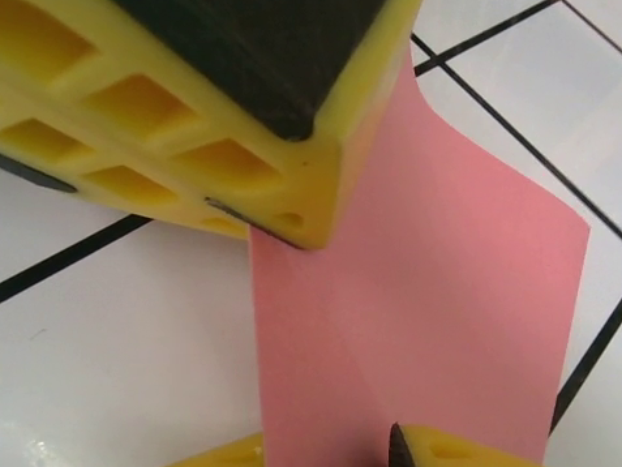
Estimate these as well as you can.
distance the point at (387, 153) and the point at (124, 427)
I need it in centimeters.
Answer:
9.2cm
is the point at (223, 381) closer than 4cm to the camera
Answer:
No
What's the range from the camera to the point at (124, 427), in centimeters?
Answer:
9.6cm
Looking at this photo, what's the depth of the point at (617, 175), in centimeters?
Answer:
18.1cm
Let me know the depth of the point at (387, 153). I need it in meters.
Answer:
0.140m
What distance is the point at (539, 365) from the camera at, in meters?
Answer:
0.127m
